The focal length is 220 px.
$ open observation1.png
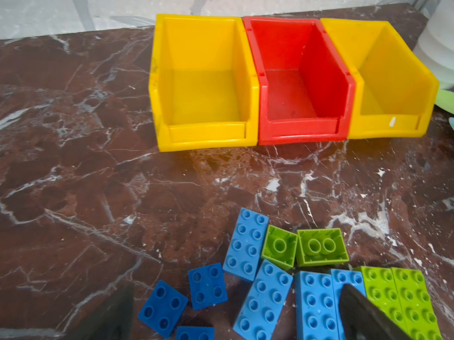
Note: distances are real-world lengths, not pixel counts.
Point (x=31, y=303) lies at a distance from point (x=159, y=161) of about 17.5 cm.
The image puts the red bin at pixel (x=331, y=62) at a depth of 29.3 cm.
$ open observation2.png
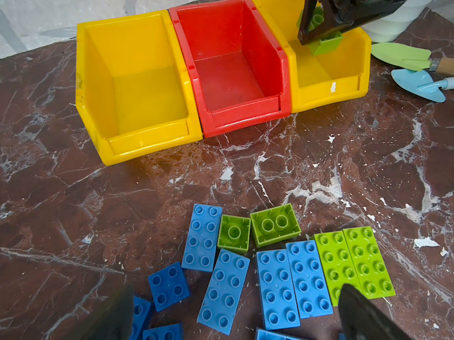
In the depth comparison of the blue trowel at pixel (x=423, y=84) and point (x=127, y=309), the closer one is point (x=127, y=309).
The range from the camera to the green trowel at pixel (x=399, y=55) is 38.1 cm.
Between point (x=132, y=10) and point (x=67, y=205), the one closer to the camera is point (x=67, y=205).
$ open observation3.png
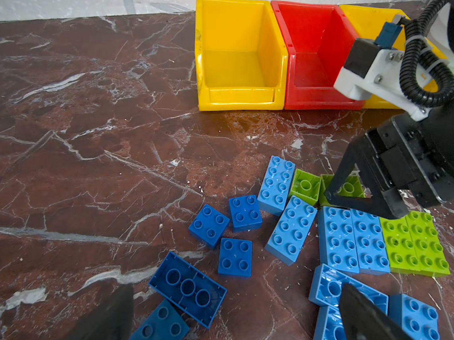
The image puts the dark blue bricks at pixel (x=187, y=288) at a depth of 20.1 cm.
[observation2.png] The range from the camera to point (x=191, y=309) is 22.1 cm.
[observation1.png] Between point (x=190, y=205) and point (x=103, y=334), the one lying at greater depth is point (x=190, y=205).
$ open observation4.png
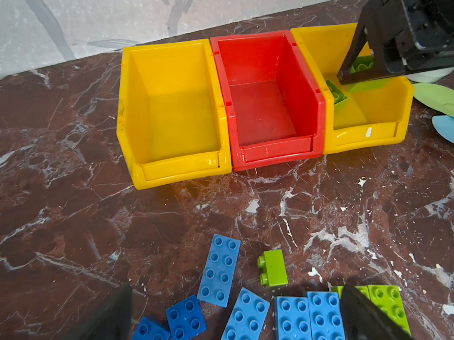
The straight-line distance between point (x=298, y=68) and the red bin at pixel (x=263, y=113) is 8.1 cm.
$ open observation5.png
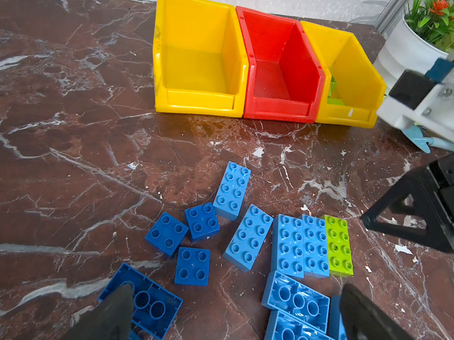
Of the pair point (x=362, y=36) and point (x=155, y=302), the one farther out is point (x=362, y=36).
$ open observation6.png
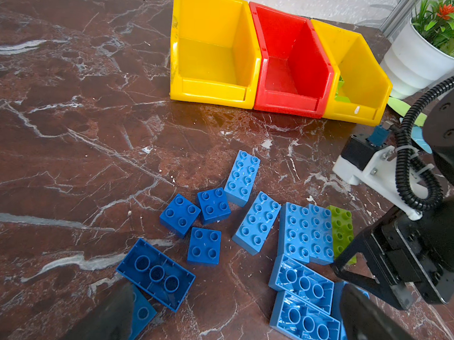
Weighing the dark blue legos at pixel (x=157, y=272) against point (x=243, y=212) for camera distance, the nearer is the dark blue legos at pixel (x=157, y=272).
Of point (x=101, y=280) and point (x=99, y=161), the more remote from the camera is point (x=99, y=161).
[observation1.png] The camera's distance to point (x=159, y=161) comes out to 28.9 cm.
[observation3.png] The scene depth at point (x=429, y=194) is 14.6 cm.
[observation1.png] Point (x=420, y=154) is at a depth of 32.0 cm.
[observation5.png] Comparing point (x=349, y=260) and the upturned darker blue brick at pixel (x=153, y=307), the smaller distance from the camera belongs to the upturned darker blue brick at pixel (x=153, y=307).
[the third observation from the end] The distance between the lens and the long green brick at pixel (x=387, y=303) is 21.7 cm.
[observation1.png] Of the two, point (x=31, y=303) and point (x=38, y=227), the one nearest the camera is point (x=31, y=303).
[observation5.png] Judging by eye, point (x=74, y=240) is 22.6 cm from the camera.
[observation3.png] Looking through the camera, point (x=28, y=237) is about 23.5 cm away.
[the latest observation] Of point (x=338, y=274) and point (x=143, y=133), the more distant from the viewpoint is point (x=143, y=133).
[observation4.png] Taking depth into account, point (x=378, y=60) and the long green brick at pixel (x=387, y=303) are 22.4 cm apart.
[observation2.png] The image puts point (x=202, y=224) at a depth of 24.1 cm.
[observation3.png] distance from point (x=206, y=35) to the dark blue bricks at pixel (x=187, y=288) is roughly 37.4 cm
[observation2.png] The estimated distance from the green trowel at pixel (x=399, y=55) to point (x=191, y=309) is 49.5 cm.
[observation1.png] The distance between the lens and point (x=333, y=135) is 28.2 cm.
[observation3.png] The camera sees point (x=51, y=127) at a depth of 30.8 cm.
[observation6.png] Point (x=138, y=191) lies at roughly 25.9 cm from the camera.
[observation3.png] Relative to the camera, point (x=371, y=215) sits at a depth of 24.2 cm.
